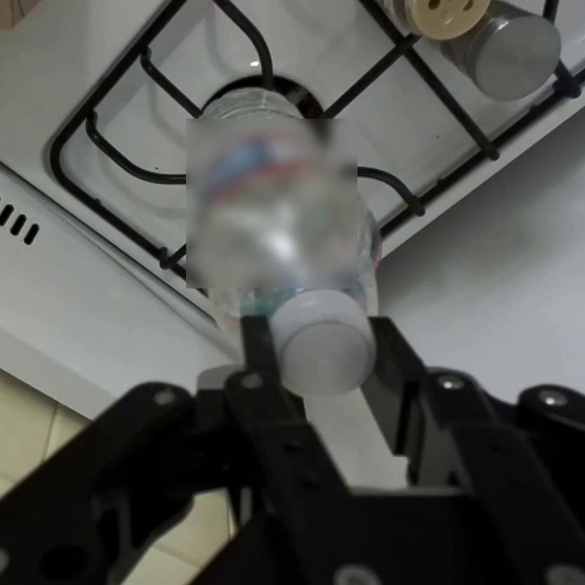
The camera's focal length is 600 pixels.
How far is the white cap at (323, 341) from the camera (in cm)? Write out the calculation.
True size ≈ 2.8 cm
Edges: (312, 290), (336, 394)
Apparent size = √((336 - 312)² + (394 - 290)²) = 107 px
Depth = focal length × true size / apparent size = 600 × 2.8 / 107 = 15.7 cm
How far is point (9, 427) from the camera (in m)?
0.39
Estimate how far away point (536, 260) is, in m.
0.46
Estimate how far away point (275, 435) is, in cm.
10.0
